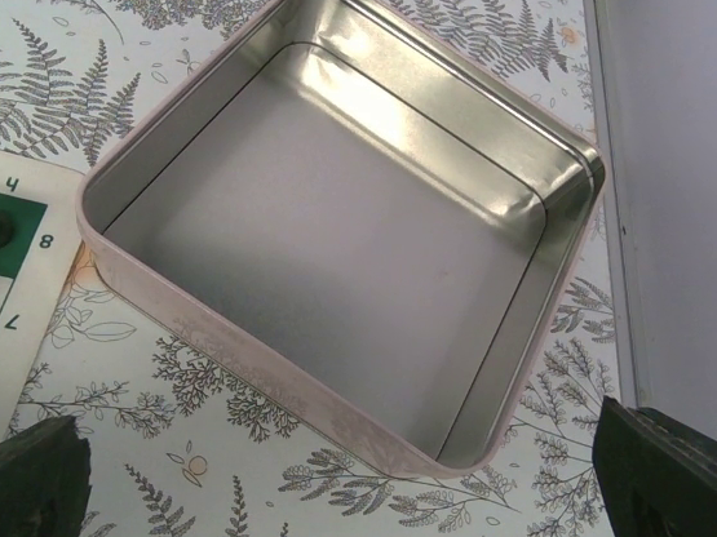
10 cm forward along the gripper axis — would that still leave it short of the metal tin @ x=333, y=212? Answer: yes
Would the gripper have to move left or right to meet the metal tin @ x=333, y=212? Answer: left
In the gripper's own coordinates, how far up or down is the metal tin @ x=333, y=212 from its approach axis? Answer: down: 3.5 cm
